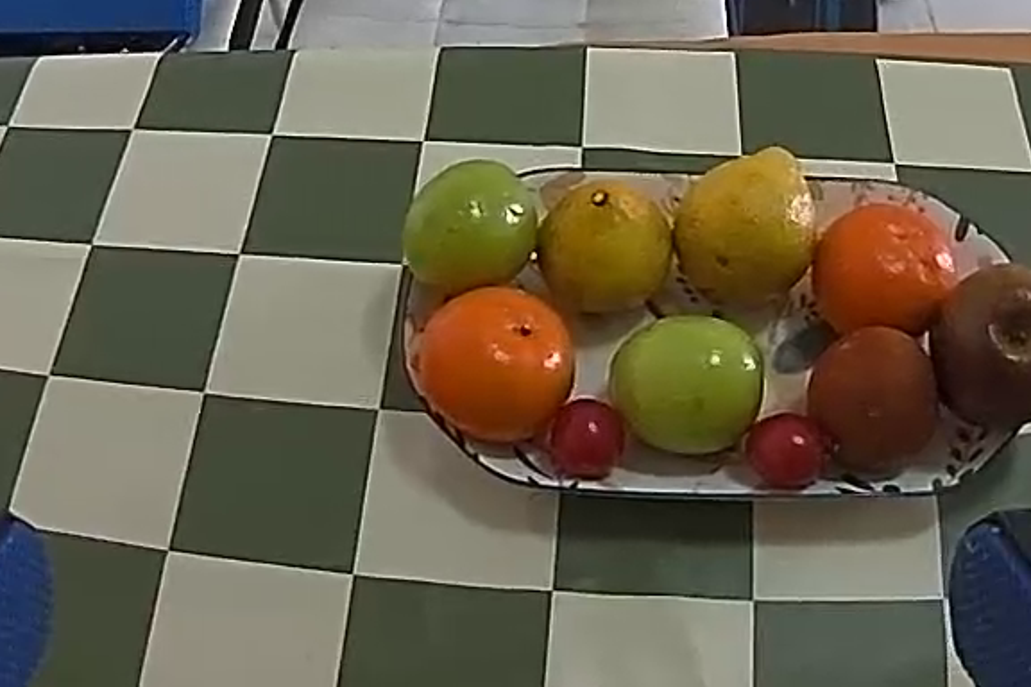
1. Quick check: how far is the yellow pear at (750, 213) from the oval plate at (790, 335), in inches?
Close to 2.6 in.
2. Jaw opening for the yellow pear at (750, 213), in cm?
My estimate is 6.0 cm.
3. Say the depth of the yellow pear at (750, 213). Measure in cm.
I'd estimate 43.3 cm.
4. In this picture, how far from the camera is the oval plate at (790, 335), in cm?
Roughly 46.2 cm.
